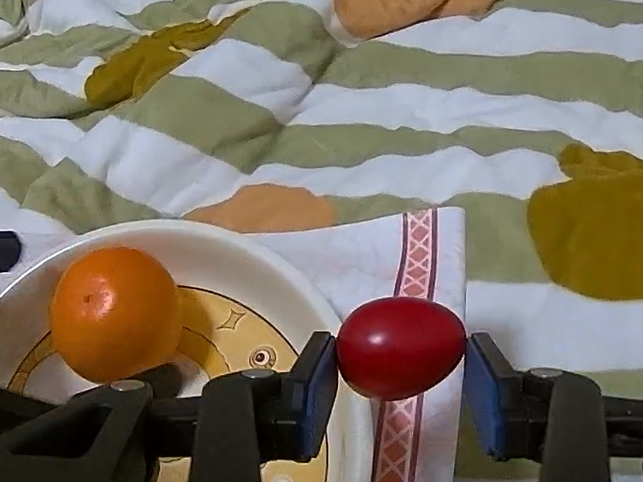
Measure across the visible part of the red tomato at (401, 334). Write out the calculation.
True size: about 2.5 cm
Opposite edges: (401, 297), (401, 399)
Size in pixels = 399 - 297 = 102 px
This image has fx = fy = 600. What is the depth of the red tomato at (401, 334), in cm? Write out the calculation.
Distance = focal length * true size / size in pixels = 600 * 2.5 / 102 = 14.7 cm
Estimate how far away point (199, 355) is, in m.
0.248
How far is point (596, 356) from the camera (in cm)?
36.2
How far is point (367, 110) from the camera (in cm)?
63.3
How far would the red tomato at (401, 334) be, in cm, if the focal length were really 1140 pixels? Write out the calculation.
Distance = focal length * true size / size in pixels = 1140 * 2.5 / 102 = 27.9 cm
